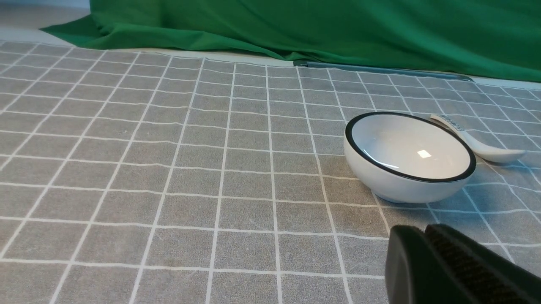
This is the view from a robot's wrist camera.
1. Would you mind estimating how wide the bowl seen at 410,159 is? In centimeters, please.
11.2 cm
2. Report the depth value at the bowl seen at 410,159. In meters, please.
0.378 m
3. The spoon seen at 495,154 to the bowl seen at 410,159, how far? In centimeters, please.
11.9 cm
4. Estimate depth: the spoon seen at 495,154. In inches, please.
16.7 in
